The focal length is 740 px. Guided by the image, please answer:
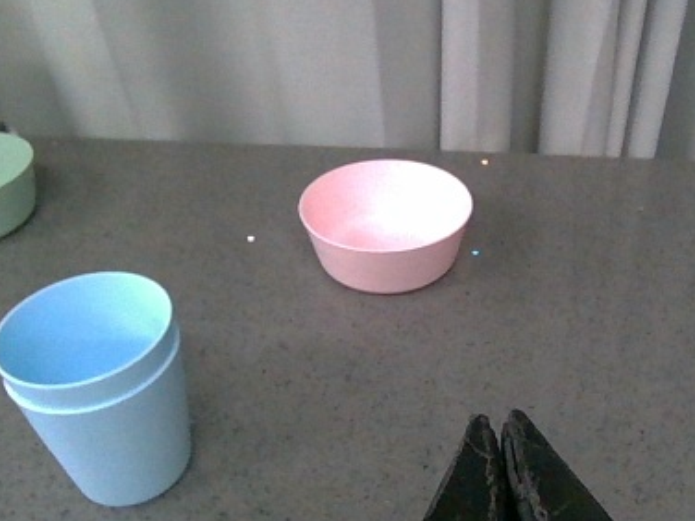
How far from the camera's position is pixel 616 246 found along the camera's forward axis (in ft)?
1.747

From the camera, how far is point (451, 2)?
1.933 feet

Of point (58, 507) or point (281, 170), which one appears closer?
point (58, 507)

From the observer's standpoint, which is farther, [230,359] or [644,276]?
[644,276]

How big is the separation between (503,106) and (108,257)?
352 millimetres

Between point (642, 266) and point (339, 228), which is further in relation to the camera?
point (339, 228)

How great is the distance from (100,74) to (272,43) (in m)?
0.161

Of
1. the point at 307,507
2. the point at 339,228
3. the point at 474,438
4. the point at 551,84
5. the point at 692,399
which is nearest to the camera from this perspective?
the point at 474,438

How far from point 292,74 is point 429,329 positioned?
0.310 meters

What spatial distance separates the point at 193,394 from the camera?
439mm

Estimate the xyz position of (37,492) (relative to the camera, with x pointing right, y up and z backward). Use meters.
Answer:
(-0.155, -0.117, -0.390)

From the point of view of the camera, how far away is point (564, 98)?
2.050 feet

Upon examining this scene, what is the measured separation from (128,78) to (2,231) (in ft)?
0.599

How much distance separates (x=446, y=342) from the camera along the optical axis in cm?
45.8

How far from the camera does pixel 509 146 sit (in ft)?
2.218

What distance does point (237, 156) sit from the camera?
68.2 centimetres

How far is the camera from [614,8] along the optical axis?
55.8 cm

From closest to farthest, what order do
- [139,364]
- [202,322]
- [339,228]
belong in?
[139,364] → [202,322] → [339,228]

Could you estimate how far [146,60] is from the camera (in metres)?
0.680

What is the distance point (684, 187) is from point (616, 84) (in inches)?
4.17

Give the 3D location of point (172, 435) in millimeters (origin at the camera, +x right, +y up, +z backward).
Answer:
(-83, -84, -365)

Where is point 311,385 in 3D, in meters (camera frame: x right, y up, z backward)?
(-0.020, -0.073, -0.437)

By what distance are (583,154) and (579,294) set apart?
0.678 feet
